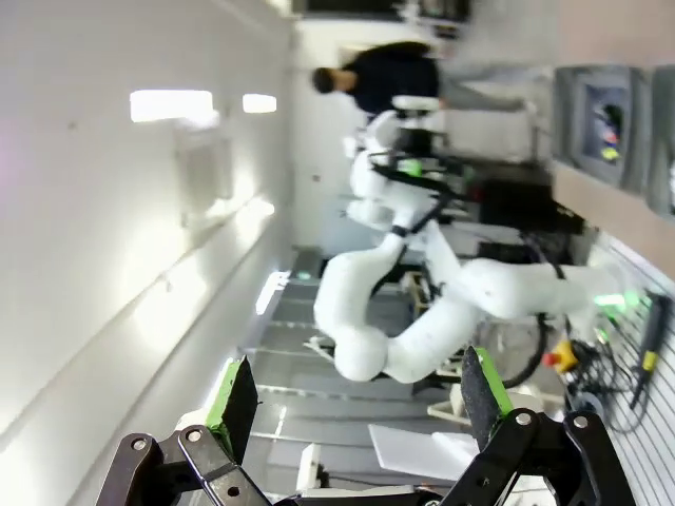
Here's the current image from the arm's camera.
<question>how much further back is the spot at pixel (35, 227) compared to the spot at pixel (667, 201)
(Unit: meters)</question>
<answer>That's about 0.80 m.</answer>
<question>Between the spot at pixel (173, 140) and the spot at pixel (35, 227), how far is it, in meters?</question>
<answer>roughly 1.27 m</answer>
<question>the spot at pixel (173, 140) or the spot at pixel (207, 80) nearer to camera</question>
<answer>The spot at pixel (173, 140) is nearer.</answer>
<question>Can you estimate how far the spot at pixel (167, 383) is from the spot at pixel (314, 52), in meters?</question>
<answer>Just about 4.71 m.</answer>
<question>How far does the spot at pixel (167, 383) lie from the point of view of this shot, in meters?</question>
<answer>It's 2.30 m away.</answer>
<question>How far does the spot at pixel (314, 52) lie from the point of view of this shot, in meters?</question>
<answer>Looks like 4.96 m.</answer>
